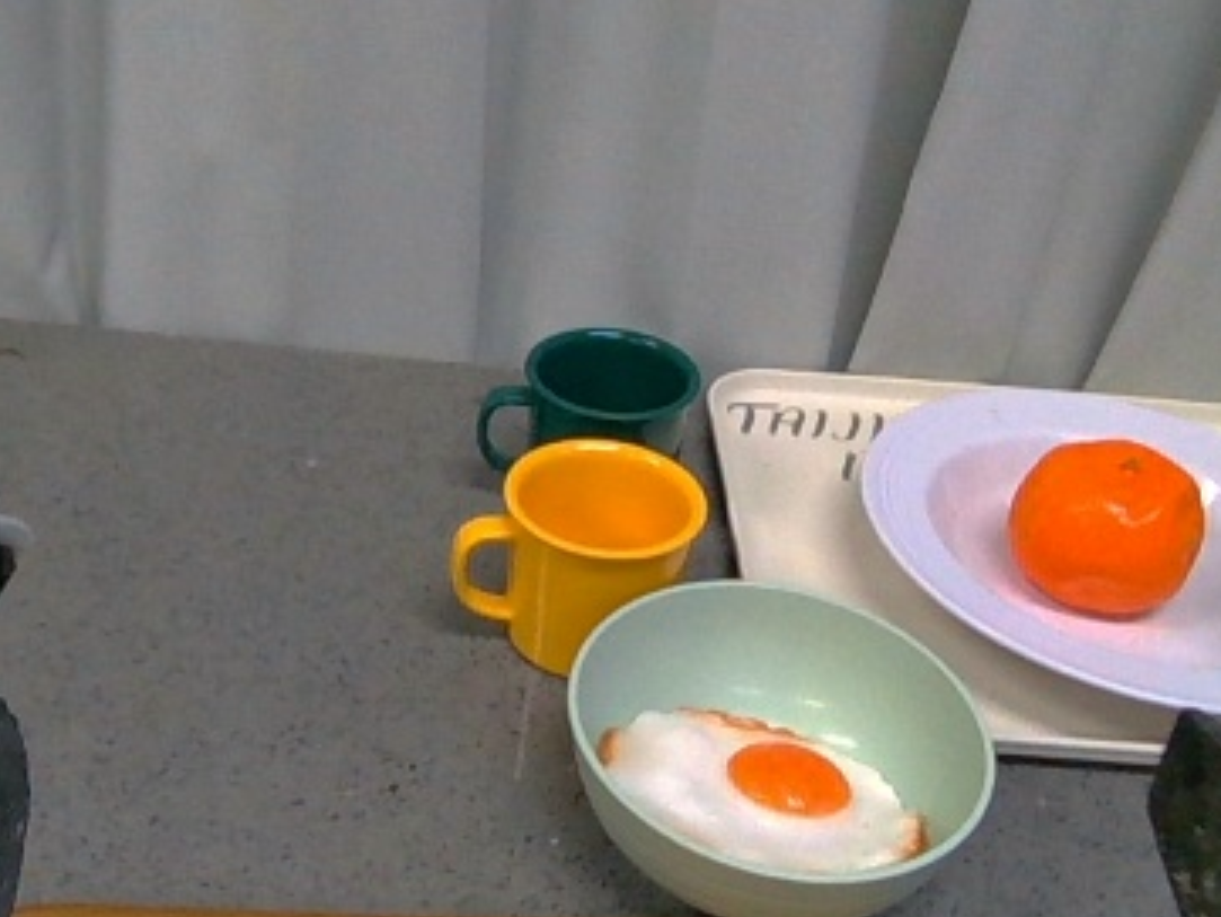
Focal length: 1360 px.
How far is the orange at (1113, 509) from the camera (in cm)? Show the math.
True size ≈ 7.1 cm
Edges: (1066, 605), (1145, 447)
Apparent size = √((1145 − 1066)² + (605 − 447)²) = 177 px
Depth = focal length × true size ÷ apparent size = 1360 × 7.1 ÷ 177 = 54.6 cm
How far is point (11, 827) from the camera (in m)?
0.097
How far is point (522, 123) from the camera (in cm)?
67.5
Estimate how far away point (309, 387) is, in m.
0.707
